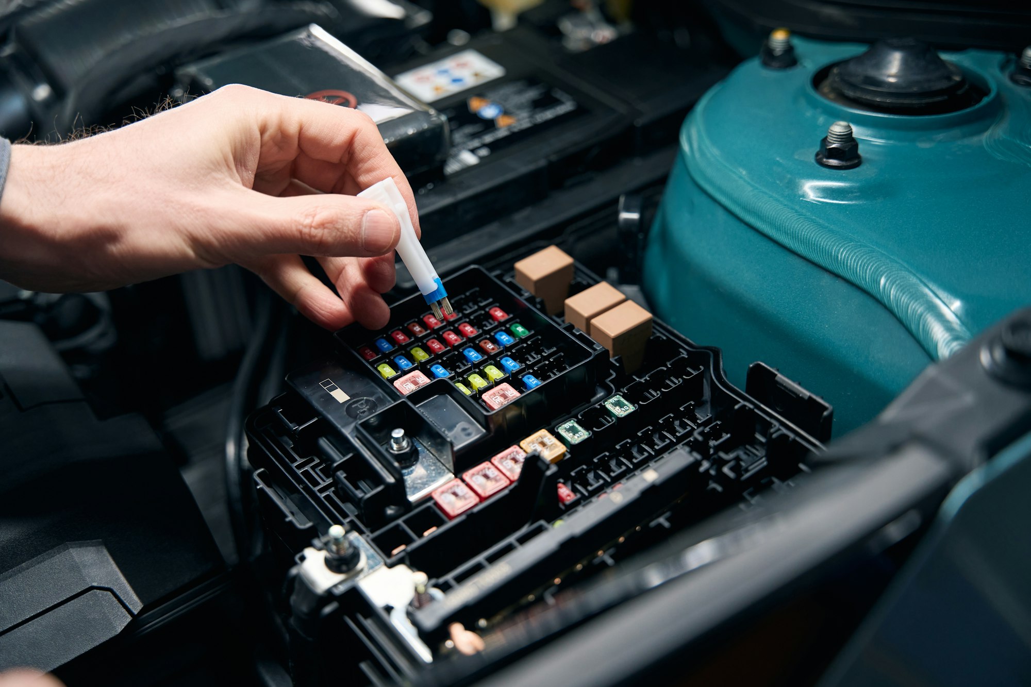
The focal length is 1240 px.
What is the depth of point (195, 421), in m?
0.669
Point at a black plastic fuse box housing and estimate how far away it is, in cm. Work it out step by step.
Position in the image: (548, 505)
Edges: (260, 468), (825, 415)
Apparent size = √((825 − 260)² + (468 − 415)²) = 567 px
Actual size ≈ 20.4 cm
Depth = focal length × actual size / apparent size = 1240 × 20.4 / 567 = 44.6 cm
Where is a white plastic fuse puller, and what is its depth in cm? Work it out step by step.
Position in the image: (411, 247)
Edges: (378, 182), (443, 317)
Apparent size = √((443 − 378)² + (317 − 182)²) = 150 px
Actual size ≈ 5.8 cm
Depth = focal length × actual size / apparent size = 1240 × 5.8 / 150 = 47.9 cm
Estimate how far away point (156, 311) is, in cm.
66.4
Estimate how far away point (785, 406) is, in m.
0.457
